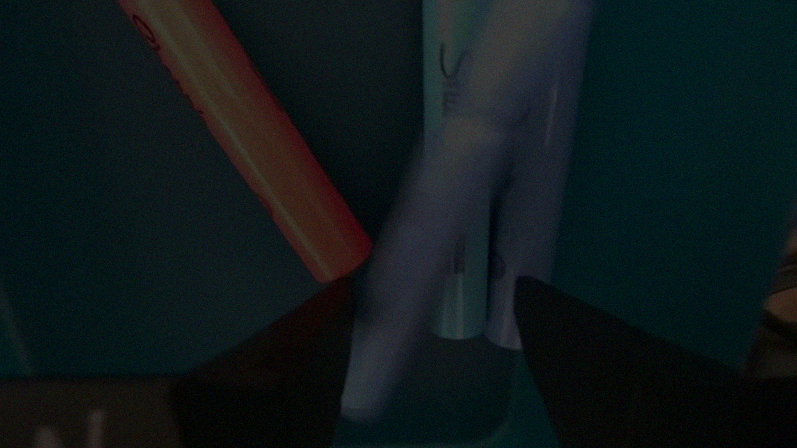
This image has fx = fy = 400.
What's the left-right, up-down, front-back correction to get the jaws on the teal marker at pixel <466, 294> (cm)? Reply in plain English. 0.7 centimetres to the right, 0.0 centimetres up and 0.1 centimetres forward, gripper frame.
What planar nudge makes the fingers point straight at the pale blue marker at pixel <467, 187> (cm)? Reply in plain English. Jog 0.6 centimetres to the right and 3.1 centimetres up.
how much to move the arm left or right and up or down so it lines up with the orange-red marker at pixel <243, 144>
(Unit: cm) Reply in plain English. Shift it 4.7 centimetres to the left and 4.2 centimetres up.
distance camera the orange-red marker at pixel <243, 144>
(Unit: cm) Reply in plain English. Approximately 9.3 centimetres.
